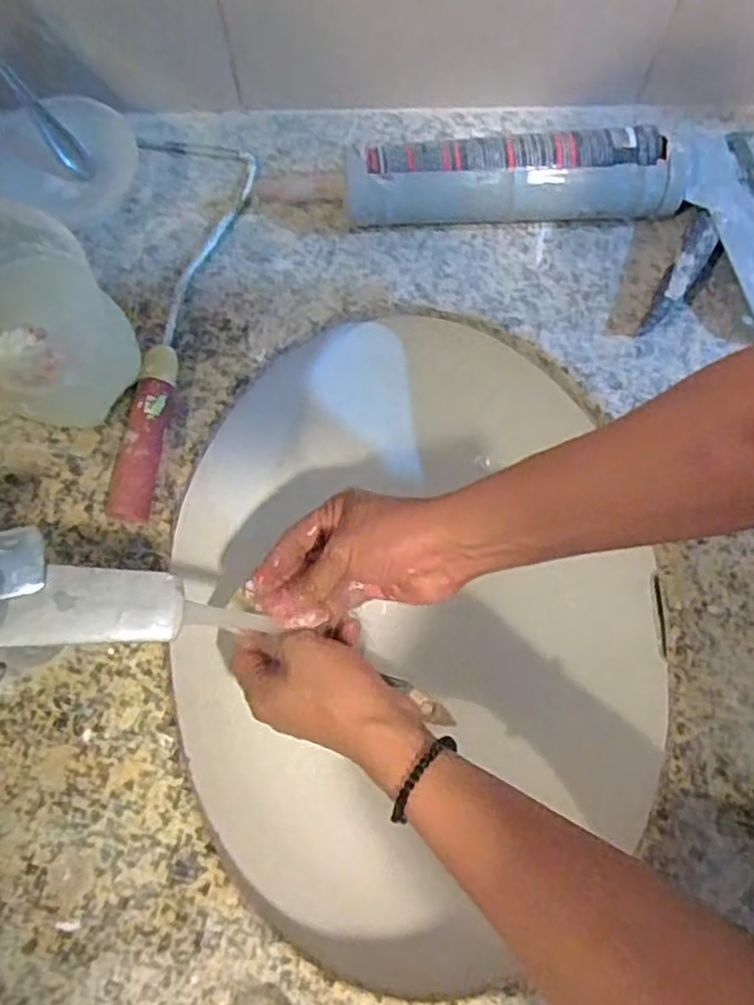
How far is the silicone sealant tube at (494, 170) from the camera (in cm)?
51.4
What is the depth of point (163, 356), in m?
0.491
